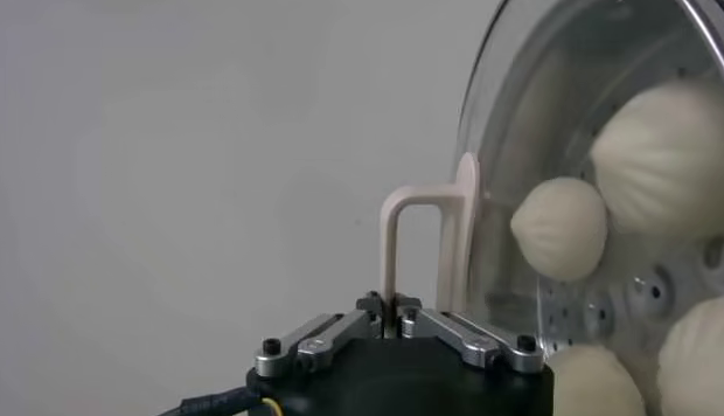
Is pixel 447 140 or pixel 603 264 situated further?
pixel 447 140

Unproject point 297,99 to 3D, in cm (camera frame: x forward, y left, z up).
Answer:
(51.8, 8.7, 14.5)

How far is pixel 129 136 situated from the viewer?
53.6 cm

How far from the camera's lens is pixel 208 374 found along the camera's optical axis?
617 mm

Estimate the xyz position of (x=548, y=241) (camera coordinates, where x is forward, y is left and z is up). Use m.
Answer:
(0.265, -0.130, -0.023)

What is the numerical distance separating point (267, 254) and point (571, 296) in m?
0.41

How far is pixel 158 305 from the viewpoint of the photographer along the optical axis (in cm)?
59.1

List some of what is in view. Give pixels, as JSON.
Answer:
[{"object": "lid", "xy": [515, 145]}]

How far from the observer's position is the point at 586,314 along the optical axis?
0.27m

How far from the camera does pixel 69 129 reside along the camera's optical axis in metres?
0.53

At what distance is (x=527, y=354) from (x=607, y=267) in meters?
0.14

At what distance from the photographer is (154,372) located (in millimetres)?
617

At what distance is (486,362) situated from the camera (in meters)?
0.15

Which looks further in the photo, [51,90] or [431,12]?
[51,90]

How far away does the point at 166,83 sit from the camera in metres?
0.52

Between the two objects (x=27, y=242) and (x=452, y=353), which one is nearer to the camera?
(x=452, y=353)

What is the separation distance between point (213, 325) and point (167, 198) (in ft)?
0.68

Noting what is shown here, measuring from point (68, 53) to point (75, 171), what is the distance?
0.519ft
